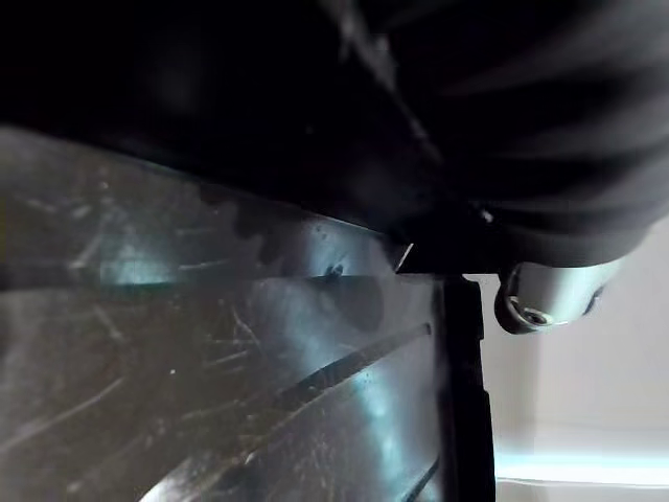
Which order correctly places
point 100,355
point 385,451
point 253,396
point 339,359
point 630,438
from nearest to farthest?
point 100,355 → point 253,396 → point 339,359 → point 385,451 → point 630,438

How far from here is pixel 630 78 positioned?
0.078 meters

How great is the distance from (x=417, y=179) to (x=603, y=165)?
0.123ft

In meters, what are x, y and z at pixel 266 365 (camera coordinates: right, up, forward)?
(-0.015, -0.021, 0.064)

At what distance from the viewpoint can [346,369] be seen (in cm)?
8.8

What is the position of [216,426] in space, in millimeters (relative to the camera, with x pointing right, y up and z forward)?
(-21, -28, 54)

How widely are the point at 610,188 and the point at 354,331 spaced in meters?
0.069

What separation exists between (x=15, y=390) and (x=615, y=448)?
31.80 inches

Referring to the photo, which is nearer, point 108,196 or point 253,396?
point 108,196

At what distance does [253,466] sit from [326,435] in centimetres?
2.4

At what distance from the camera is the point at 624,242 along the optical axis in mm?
85

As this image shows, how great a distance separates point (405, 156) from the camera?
2.90 inches

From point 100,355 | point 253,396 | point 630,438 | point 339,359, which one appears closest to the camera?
point 100,355

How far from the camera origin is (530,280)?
142 mm

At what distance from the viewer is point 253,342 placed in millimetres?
61

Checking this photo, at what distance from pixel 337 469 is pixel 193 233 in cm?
7.1

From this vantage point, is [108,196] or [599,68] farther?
[599,68]

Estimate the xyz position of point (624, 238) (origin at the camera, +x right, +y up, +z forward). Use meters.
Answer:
(0.075, 0.006, 0.084)

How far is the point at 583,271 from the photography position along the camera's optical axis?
0.102 metres

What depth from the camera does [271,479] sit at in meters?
0.064

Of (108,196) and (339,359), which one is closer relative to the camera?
(108,196)

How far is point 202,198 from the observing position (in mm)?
53
